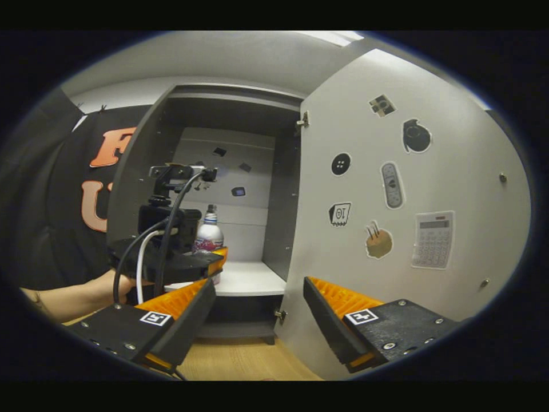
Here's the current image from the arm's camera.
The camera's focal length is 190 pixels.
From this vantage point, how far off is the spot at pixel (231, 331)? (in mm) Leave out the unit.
423
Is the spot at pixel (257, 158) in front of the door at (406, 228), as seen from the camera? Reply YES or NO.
NO.
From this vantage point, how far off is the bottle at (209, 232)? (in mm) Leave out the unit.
380
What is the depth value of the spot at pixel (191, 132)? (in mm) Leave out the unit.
619
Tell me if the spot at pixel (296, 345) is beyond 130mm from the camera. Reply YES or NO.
YES.
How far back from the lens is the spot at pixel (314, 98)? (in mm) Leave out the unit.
359
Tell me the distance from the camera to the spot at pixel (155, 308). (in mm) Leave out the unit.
76
